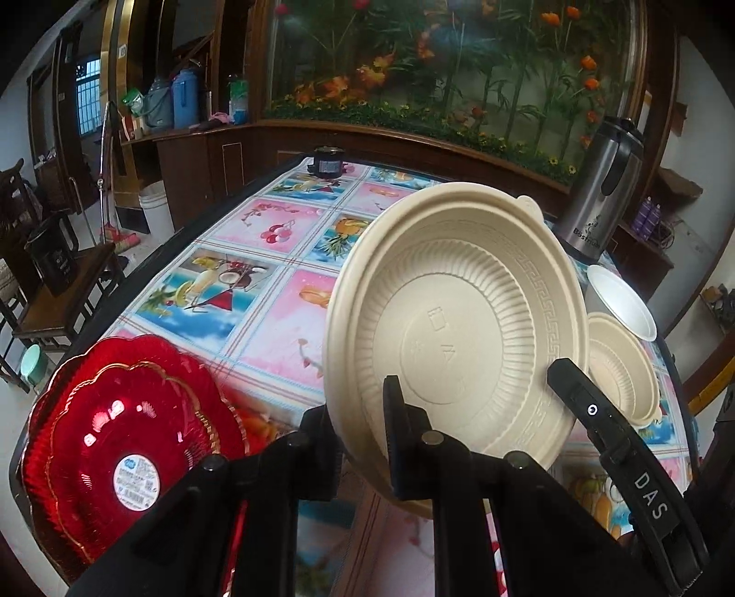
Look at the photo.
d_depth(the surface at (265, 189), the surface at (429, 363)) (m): 0.253
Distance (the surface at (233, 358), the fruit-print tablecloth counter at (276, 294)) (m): 0.074
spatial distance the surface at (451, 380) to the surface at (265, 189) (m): 0.399
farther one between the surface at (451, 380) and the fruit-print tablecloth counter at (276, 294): fruit-print tablecloth counter at (276, 294)
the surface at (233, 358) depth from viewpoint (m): 0.193
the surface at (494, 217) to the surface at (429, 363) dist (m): 0.088
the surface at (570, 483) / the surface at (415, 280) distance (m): 0.198
